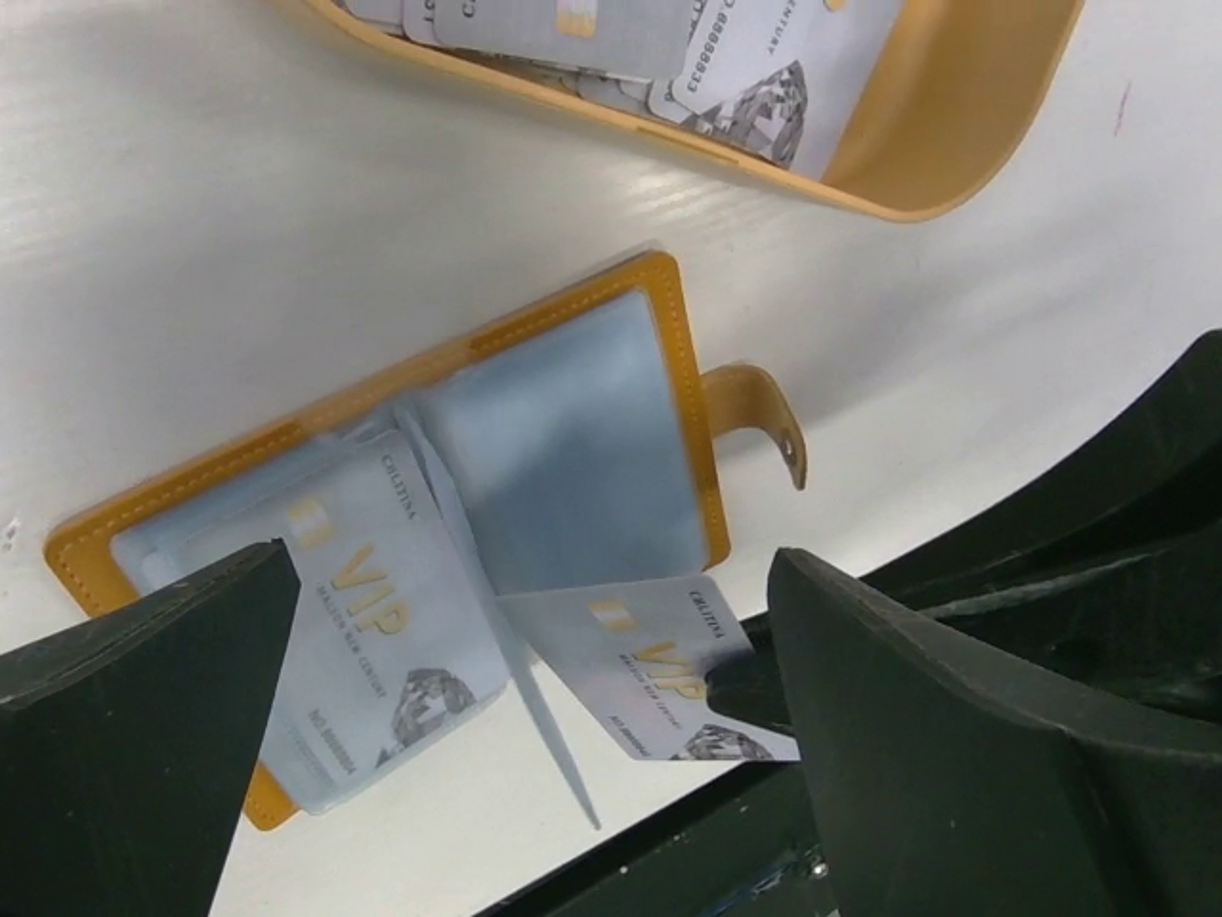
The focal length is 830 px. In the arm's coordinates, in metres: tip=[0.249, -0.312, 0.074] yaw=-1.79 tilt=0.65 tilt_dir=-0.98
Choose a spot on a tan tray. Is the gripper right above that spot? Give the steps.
Tan tray: pixel (955, 90)
Spot straight below the gripper: (434, 451)
Error right in the image ≈ 0.139 m
Error up in the image ≈ 0.076 m
Image right, in the arm's axes = (cos(yaw), sin(yaw)) = (cos(-1.79), sin(-1.79)) = (-0.217, -0.976)
Image up, in the arm's axes = (-sin(yaw), cos(yaw)) = (0.976, -0.217)
Move = error right × image right + error up × image up = 0.139 × (-0.217, -0.976) + 0.076 × (0.976, -0.217) = (0.044, -0.152) m
New position = tip + move = (0.249, -0.312) + (0.044, -0.152) = (0.293, -0.464) m
Length of the move = √(0.044² + (-0.152)²) = 0.158 m
Lined up (within 0.02 m)? 0.158 ≥ 0.02, so no
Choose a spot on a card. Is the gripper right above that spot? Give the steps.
Card: pixel (606, 37)
Spot straight below the gripper: (434, 451)
Error right in the image ≈ 0.036 m
Error up in the image ≈ 0.087 m
Image right, in the arm's axes = (cos(yaw), sin(yaw)) = (cos(-1.79), sin(-1.79)) = (-0.217, -0.976)
Image up, in the arm's axes = (-sin(yaw), cos(yaw)) = (0.976, -0.217)
Move = error right × image right + error up × image up = 0.036 × (-0.217, -0.976) + 0.087 × (0.976, -0.217) = (0.077, -0.054) m
New position = tip + move = (0.249, -0.312) + (0.077, -0.054) = (0.326, -0.366) m
Length of the move = √(0.077² + (-0.054)²) = 0.094 m
Lined up (within 0.02 m)? 0.094 ≥ 0.02, so no
